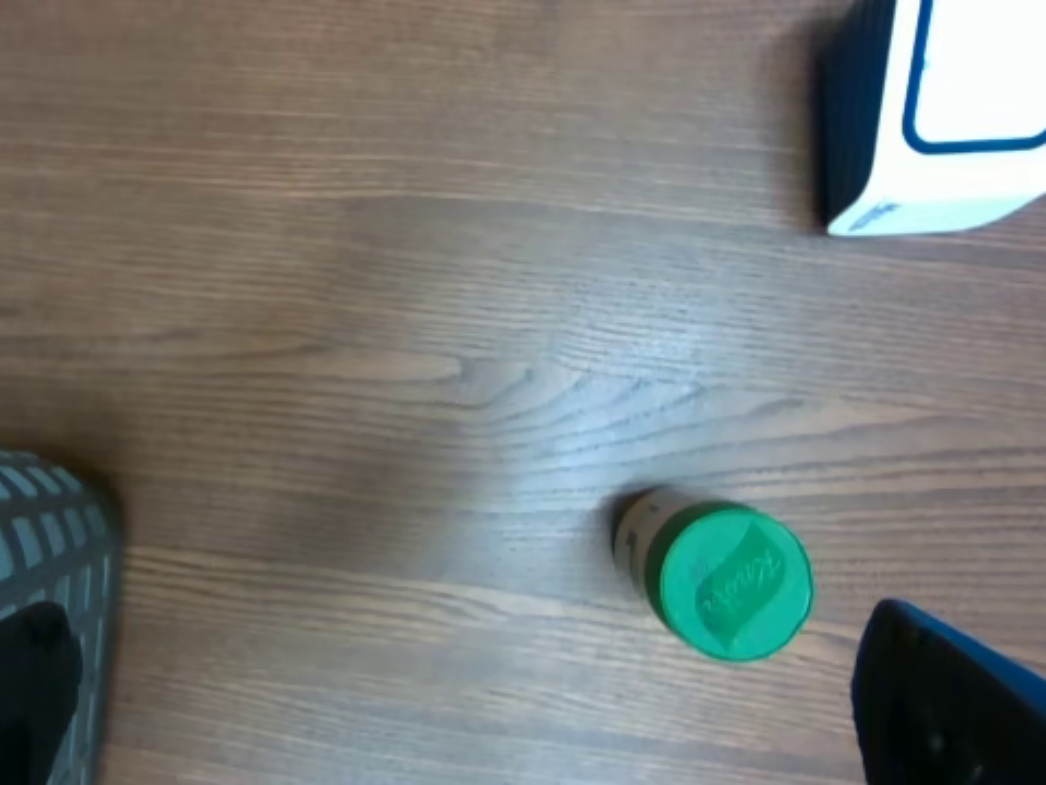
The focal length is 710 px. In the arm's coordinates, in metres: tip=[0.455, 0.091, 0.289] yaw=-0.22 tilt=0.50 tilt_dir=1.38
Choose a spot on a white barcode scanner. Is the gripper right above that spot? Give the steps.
White barcode scanner: at (955, 75)
Going straight down, the gripper lands at: (428, 479)
Gap right in the image ≈ 0.232 m
Gap up in the image ≈ 0.186 m
Image right, in the arm's axes = (cos(yaw), sin(yaw)) = (cos(-0.22), sin(-0.22)) = (0.976, -0.218)
Image up, in the arm's axes = (-sin(yaw), cos(yaw)) = (0.218, 0.976)
Move = gap right × image right + gap up × image up = 0.232 × (0.976, -0.218) + 0.186 × (0.218, 0.976) = (0.267, 0.131) m
Target = tip + move = (0.455, 0.091) + (0.267, 0.131) = (0.722, 0.222) m
Distance to move = √(0.267² + 0.131²) = 0.297 m
Lined up (within 0.02 m)? 0.297 ≥ 0.02, so no
